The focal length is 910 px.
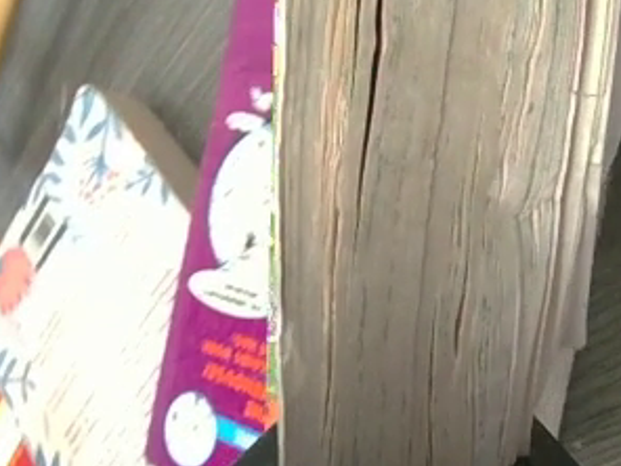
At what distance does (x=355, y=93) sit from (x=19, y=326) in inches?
13.49

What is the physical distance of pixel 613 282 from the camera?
0.751 feet

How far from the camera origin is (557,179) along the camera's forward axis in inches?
3.64

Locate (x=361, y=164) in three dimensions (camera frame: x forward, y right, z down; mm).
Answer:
(85, 5, -6)

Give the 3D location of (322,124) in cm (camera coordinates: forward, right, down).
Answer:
(8.4, 0.1, -1.0)

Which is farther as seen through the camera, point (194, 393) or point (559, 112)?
point (194, 393)

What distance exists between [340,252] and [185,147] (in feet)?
1.017

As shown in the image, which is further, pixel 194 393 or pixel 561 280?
pixel 194 393

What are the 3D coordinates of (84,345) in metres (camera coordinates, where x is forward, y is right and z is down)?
(0.365, -0.086, 0.045)

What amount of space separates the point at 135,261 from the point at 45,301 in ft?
0.187

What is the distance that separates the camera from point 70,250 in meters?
0.384

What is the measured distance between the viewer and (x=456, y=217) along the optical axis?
0.089 m

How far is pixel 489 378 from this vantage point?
9.5 cm

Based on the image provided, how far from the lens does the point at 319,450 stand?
0.090m

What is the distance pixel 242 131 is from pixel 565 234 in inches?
7.84

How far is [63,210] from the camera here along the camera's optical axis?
0.392 metres

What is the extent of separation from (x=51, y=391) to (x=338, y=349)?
309mm

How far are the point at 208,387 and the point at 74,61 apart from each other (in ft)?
0.785

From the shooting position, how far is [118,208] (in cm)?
36.8

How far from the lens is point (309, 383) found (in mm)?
88
